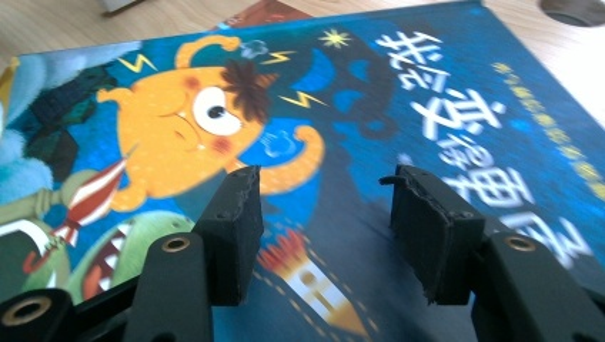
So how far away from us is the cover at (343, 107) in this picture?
14.7 cm
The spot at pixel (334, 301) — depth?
10.0 cm
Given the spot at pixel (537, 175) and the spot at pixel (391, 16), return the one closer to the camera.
the spot at pixel (537, 175)
